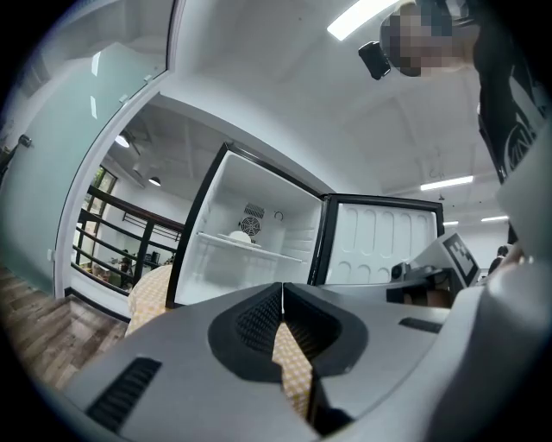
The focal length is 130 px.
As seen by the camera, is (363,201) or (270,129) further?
(270,129)

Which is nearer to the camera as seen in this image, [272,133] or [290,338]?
[290,338]

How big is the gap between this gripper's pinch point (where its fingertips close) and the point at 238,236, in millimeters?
332

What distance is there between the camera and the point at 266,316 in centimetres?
8.1

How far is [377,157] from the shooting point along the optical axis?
2465mm

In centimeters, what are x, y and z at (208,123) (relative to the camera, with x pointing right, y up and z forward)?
(-81.3, 113.3, 121.5)

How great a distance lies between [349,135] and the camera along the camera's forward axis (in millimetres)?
2219

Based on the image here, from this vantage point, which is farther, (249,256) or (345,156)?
(345,156)

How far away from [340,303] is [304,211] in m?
0.50

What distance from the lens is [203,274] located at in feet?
1.45

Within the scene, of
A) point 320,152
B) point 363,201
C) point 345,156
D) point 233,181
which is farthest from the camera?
point 345,156

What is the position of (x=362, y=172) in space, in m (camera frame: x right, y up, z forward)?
(2.011, 1.145, 2.673)

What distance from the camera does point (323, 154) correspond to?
2019mm

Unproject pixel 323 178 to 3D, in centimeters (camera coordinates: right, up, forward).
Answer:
(71.8, 65.9, 192.0)

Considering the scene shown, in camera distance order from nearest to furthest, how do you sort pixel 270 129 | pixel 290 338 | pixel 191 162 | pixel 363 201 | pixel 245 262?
pixel 290 338 < pixel 363 201 < pixel 245 262 < pixel 270 129 < pixel 191 162

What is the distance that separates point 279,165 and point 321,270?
1.67 metres

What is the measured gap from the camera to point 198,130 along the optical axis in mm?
2082

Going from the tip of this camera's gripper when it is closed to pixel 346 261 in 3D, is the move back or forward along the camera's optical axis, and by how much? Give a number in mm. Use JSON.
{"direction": "forward", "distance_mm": 261}

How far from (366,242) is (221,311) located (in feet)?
1.41

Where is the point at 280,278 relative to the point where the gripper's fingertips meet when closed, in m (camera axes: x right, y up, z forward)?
(0.005, -0.196, 0.422)

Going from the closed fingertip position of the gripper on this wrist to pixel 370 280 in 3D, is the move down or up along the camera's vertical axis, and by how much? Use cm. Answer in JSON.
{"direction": "down", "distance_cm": 12.4}

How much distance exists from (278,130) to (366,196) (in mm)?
1660

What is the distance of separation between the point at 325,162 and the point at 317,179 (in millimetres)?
442

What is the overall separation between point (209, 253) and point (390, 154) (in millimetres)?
3742

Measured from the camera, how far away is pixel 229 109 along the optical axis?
4.040 ft

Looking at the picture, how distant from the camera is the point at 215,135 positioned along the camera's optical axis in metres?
2.21

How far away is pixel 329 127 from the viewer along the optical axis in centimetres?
209.6
